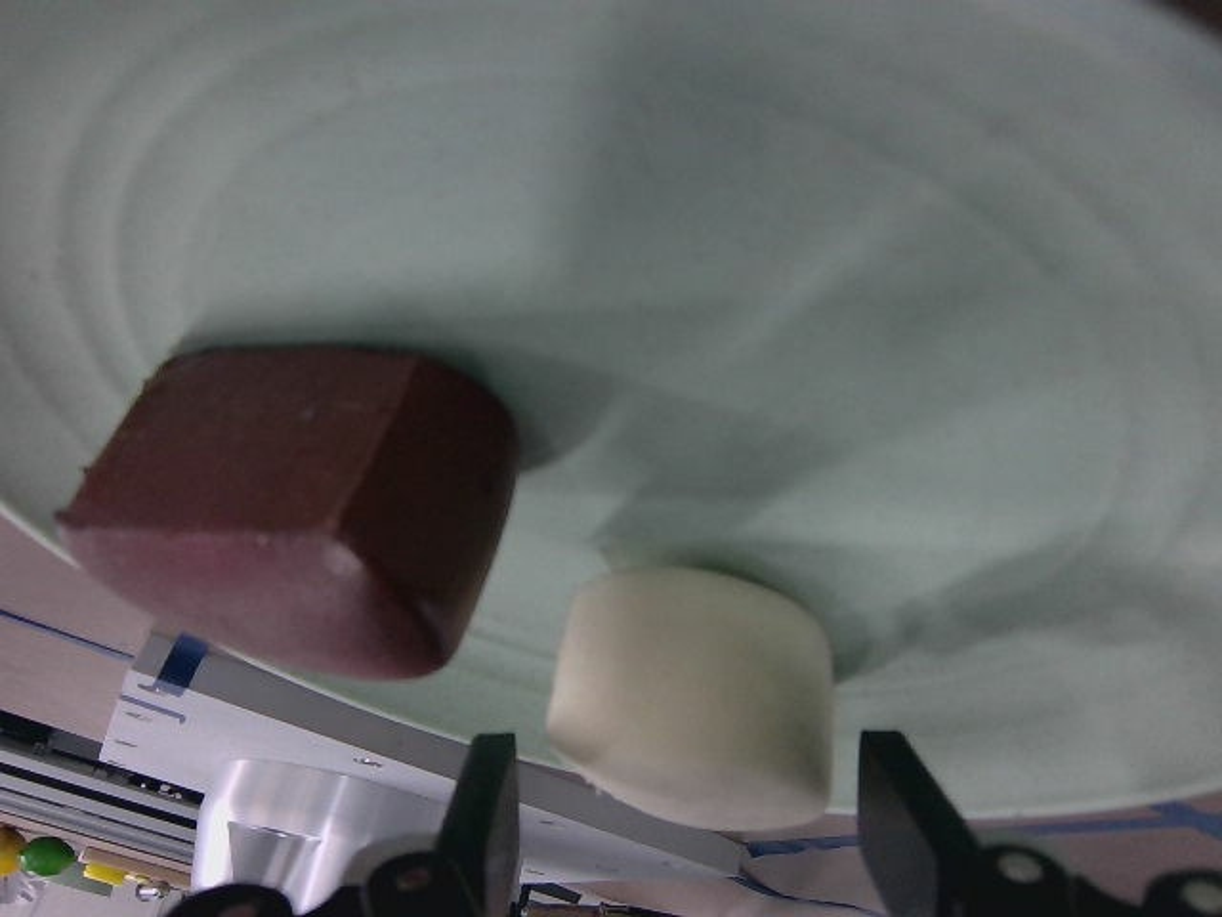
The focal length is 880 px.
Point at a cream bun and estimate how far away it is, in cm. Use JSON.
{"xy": [697, 698], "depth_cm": 14.0}
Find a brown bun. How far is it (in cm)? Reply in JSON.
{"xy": [308, 505], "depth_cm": 10.2}
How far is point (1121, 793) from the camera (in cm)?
14.5
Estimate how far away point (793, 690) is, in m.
0.146
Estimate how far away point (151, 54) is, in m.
0.084
